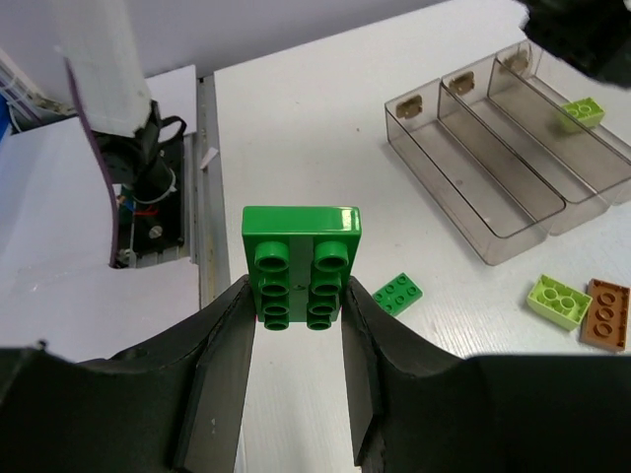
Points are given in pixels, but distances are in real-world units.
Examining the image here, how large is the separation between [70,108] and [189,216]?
412 mm

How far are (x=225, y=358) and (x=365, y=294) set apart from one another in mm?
50

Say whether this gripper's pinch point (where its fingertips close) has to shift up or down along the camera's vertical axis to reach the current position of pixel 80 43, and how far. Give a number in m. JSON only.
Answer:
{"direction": "up", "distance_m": 0.194}

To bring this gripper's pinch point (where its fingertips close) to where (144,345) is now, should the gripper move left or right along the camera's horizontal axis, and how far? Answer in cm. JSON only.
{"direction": "left", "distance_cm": 3.1}

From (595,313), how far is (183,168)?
0.540 meters

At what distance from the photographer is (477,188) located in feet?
1.534

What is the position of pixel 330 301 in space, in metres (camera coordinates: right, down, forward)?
(0.005, 0.020, 0.130)

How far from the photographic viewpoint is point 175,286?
0.478 m

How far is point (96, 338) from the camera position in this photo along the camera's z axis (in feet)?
1.510

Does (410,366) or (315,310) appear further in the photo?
(315,310)

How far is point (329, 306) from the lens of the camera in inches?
5.14

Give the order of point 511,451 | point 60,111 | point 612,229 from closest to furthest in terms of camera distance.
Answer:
point 511,451 < point 612,229 < point 60,111

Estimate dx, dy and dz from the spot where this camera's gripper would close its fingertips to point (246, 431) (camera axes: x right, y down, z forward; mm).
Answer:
(-61, 169, 228)

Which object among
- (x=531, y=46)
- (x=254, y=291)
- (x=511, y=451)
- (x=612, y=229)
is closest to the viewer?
(x=511, y=451)

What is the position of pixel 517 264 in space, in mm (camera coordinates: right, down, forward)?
(215, 24, 411)

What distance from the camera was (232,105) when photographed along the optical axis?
64.7 cm

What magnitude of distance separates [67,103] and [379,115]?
1.954ft

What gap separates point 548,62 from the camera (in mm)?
517

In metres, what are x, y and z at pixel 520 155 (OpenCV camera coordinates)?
(0.255, -0.109, 0.479)

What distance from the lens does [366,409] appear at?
0.079 metres

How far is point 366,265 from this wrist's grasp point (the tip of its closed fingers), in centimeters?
30.2

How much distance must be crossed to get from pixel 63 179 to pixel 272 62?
1.334ft

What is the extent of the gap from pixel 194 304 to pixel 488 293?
330mm

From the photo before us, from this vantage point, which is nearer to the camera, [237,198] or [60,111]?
[237,198]

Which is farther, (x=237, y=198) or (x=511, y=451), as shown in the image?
(x=237, y=198)

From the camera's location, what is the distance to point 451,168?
1.612 ft

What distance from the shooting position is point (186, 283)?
477 millimetres
